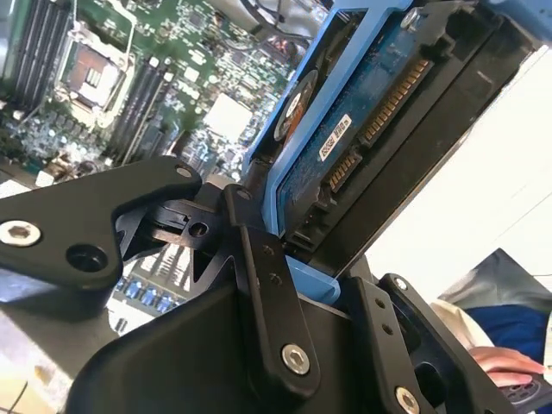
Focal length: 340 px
1. nearer the camera? the disk at x=380, y=129 or pixel x=210, y=366
The nearer one is pixel x=210, y=366.
2. Depth of pixel x=427, y=203 from the viewer? A rough figure will do.
0.50 m, roughly.
3. Work out how far pixel x=499, y=19 is from the camera's viewpoint. A rough figure will do.
It's about 0.08 m away.
4. Straight-line distance, pixel x=96, y=207 to the disk at x=380, y=129? A rough figure will do.
It comes to 0.08 m.
5. how far is pixel x=427, y=203 from pixel x=336, y=310 in real life
A rough figure will do.
Just about 0.45 m.
6. between pixel x=96, y=207 and pixel x=336, y=310 which is further from camera
The more distant is pixel x=336, y=310.
7. Is pixel x=240, y=275 in excess of 0.04 m from the lens?
yes
8. Estimate depth: pixel x=97, y=185. A rough figure will do.
0.09 m.
